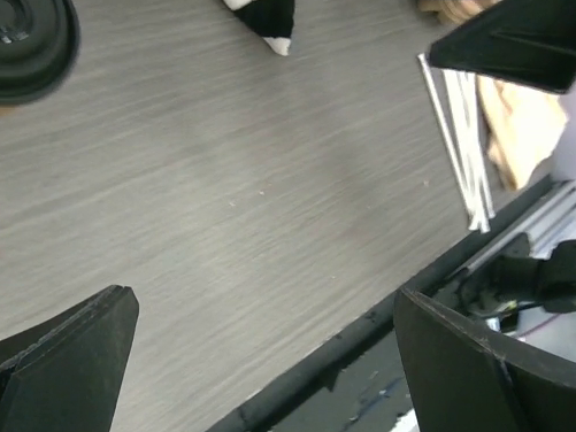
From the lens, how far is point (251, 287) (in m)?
0.422

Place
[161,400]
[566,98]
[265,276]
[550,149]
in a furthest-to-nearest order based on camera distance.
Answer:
[566,98] → [550,149] → [265,276] → [161,400]

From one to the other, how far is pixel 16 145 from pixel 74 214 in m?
0.061

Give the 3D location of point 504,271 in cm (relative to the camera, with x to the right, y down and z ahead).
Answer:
(30.3, 7.9, 63.6)

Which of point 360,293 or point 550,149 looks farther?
point 550,149

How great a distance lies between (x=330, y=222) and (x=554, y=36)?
0.274m

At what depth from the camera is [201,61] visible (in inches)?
15.89

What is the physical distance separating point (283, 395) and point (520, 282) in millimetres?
370

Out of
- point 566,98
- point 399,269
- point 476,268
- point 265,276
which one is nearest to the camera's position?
point 265,276

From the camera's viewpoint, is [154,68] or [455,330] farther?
[154,68]

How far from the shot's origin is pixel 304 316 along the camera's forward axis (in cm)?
45.8

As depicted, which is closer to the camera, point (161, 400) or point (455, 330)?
point (455, 330)

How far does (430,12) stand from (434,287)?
1.183 ft

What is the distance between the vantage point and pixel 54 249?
324mm

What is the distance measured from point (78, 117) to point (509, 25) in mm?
293

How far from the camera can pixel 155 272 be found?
368 mm

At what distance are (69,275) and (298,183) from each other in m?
0.231

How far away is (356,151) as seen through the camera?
513mm

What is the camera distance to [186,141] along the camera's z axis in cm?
39.1

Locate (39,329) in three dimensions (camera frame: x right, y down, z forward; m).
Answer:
(-0.056, 0.026, 0.099)

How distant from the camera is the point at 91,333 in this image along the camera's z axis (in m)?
0.110

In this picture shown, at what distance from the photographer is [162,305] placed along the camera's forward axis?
370 mm

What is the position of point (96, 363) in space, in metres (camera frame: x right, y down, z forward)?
(-0.050, 0.038, 0.113)
